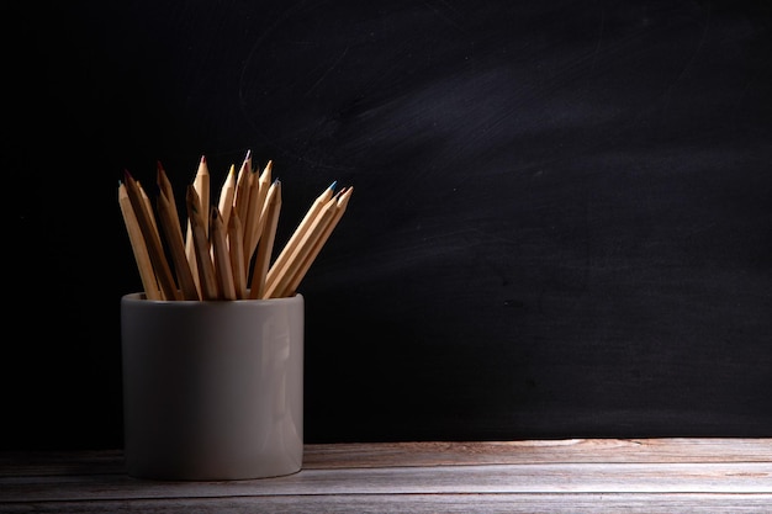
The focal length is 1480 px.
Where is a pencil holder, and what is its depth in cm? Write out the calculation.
Location: (212, 387)
Edges: (121, 311), (301, 464)
Apparent span = sqrt((301 - 121)^2 + (464 - 311)^2) = 236 px
Physical span: about 12.7 cm
Depth = focal length * physical span / apparent span = 1480 * 12.7 / 236 = 79.6 cm
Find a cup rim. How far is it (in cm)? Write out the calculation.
Location: (144, 300)
Edges: (121, 300), (301, 300)
Apparent span = 301 - 121 = 180 px
Physical span: about 10.1 cm
Depth = focal length * physical span / apparent span = 1480 * 10.1 / 180 = 83.0 cm
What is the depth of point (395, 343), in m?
0.908
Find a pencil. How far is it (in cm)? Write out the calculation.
Location: (205, 202)
Edges: (199, 292), (204, 155)
Apparent span = sqrt((204 - 199)^2 + (292 - 155)^2) = 137 px
Physical span: about 7.6 cm
Depth = focal length * physical span / apparent span = 1480 * 7.6 / 137 = 82.1 cm
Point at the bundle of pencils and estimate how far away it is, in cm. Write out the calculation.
Location: (222, 236)
Edges: (128, 236), (333, 228)
Apparent span = sqrt((333 - 128)^2 + (236 - 228)^2) = 205 px
Physical span: about 11.2 cm
Depth = focal length * physical span / apparent span = 1480 * 11.2 / 205 = 80.9 cm
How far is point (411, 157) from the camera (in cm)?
90.5
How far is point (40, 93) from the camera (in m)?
0.889
